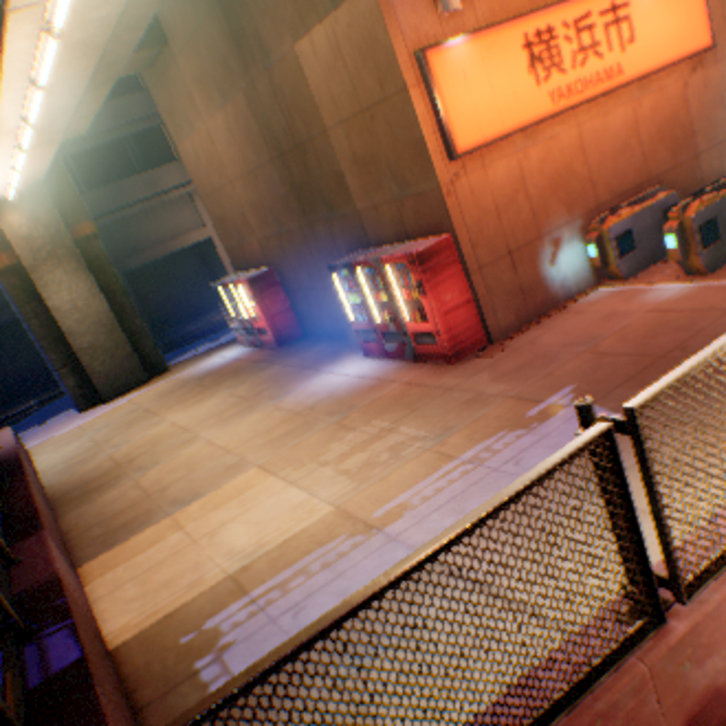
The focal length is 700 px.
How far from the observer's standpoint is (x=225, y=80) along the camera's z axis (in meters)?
17.1

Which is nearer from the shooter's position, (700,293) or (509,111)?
(700,293)

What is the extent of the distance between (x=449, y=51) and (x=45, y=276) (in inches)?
577

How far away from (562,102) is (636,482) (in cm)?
841

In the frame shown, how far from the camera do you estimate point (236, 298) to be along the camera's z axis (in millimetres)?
21579

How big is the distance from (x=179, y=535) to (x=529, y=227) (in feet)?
25.9

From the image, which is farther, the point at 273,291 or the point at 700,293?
the point at 273,291

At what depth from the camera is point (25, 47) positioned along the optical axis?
31.3ft

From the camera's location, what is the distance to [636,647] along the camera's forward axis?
3238 mm

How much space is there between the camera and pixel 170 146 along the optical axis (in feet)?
115

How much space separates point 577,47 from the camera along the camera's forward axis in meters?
12.8

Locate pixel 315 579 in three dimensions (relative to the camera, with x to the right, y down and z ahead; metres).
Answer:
(-0.48, 2.31, 7.24)

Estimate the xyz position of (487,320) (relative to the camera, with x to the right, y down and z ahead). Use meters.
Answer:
(2.24, -0.69, 12.48)

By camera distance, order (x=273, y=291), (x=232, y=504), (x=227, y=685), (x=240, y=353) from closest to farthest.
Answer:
(x=227, y=685)
(x=232, y=504)
(x=273, y=291)
(x=240, y=353)

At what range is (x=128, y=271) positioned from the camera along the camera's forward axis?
1334 inches

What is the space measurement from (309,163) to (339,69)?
2759mm

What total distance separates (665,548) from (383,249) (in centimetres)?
1109

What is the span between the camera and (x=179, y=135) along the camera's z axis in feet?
69.8

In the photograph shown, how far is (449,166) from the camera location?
11995 mm

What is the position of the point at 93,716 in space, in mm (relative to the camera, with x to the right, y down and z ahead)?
(-1855, 2460, 4749)

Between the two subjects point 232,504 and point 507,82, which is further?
point 507,82

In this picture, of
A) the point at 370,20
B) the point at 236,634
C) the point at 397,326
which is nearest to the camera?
the point at 236,634

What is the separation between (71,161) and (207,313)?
9.02 metres
